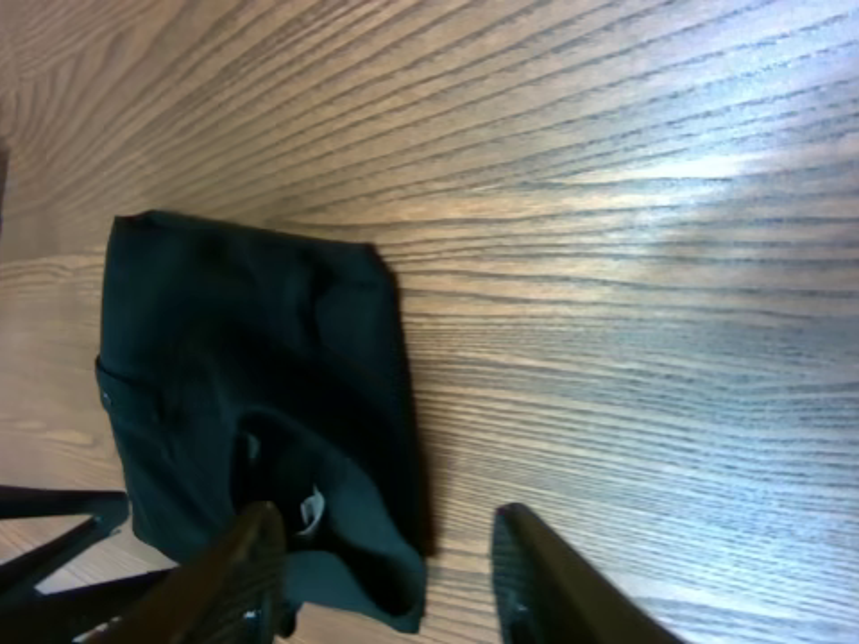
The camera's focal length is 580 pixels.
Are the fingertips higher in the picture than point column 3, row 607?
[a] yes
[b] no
a
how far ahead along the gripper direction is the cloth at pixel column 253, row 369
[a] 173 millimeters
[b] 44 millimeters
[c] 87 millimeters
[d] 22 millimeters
a
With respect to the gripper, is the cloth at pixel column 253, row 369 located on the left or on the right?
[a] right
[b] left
b
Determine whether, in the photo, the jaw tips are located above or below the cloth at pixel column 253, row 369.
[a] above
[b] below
b
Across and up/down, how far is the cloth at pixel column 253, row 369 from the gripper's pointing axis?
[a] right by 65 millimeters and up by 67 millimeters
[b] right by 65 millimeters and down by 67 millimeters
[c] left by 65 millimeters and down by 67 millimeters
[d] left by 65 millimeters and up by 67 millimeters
c
